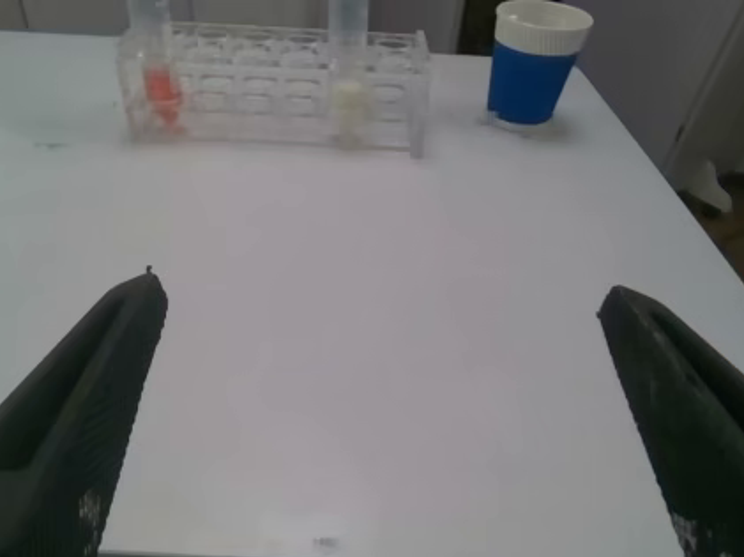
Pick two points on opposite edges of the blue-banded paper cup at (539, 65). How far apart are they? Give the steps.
Physical size: about 6.3 cm
Edges: (493, 61), (571, 68)
Size in pixels = sqrt((571 - 493)^2 + (68 - 61)^2) = 78 px
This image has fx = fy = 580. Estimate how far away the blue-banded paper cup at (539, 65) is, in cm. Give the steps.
Depth = focal length * physical size / size in pixels = 580 * 6.3 / 78 = 46.8 cm
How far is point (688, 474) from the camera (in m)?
0.092
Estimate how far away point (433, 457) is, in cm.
26.3
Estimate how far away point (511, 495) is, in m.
0.250
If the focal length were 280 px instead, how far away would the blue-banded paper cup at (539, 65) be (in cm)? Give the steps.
Depth = focal length * physical size / size in pixels = 280 * 6.3 / 78 = 22.6 cm
